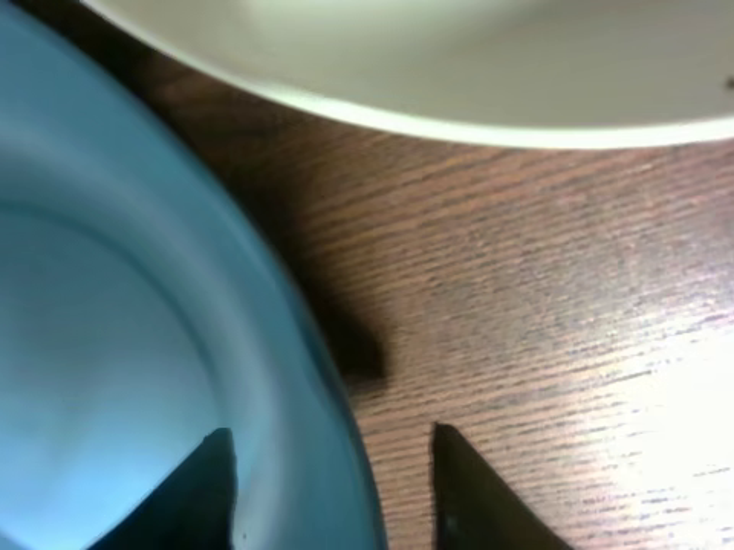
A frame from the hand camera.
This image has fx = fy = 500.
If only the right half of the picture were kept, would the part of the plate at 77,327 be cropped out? Yes.
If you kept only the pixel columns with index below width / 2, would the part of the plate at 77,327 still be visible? Yes.
